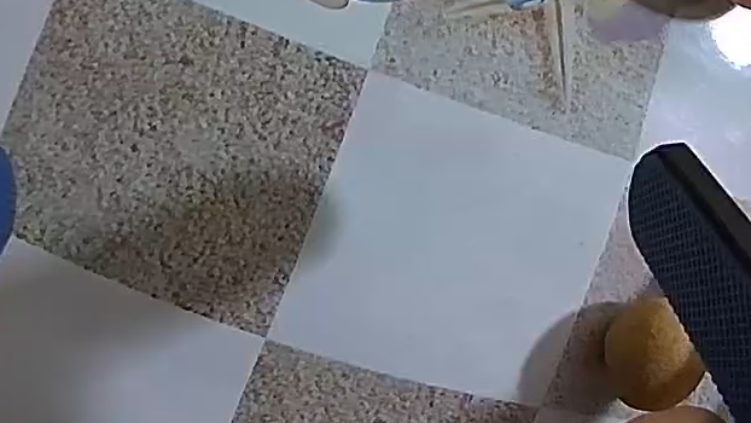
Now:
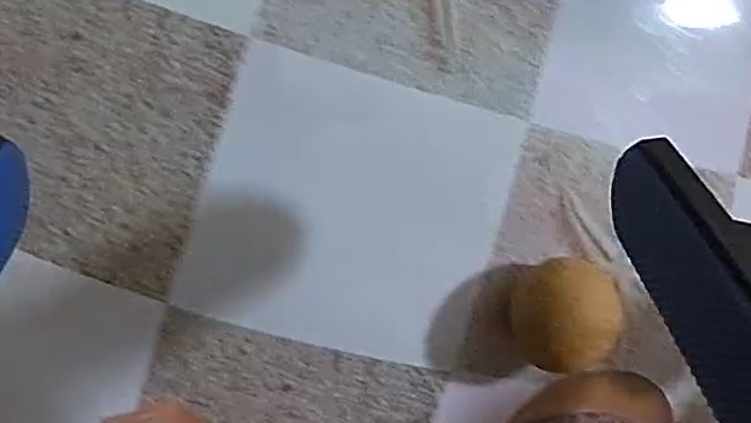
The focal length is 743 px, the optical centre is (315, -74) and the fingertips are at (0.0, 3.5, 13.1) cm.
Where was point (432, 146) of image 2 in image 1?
[541, 185]
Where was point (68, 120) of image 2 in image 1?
[173, 148]
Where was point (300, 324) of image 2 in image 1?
[397, 359]
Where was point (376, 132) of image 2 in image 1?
[488, 170]
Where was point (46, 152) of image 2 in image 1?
[148, 181]
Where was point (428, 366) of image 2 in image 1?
[518, 402]
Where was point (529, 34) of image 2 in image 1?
[638, 75]
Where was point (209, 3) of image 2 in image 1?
[328, 32]
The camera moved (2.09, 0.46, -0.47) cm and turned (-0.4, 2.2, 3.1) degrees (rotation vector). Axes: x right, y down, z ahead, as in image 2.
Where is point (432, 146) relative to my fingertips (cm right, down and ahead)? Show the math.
Same point in image 1: (541, 185)
Lens distortion: too large to triangulate
Depth by eye: about 15.8 cm
Right of the camera: about 2.6 cm
Down from the camera: about 4.9 cm
From the fingertips = (right, down, depth) - fingertips = (2.6, 4.9, 15.8) - (0.0, 3.5, 13.1) = (2.6, 1.4, 2.7) cm
If I closed now, would that point be between the fingertips? no
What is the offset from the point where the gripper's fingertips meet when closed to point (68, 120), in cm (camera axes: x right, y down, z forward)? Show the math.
Same point in image 1: (173, 148)
Lens distortion: too large to triangulate
Depth by eye: about 14.9 cm
Right of the camera: about -5.3 cm
Down from the camera: about 4.1 cm
From the fingertips = (right, down, depth) - fingertips = (-5.3, 4.1, 14.9) - (0.0, 3.5, 13.1) = (-5.3, 0.6, 1.8) cm
If I closed now, would that point be between the fingertips? no
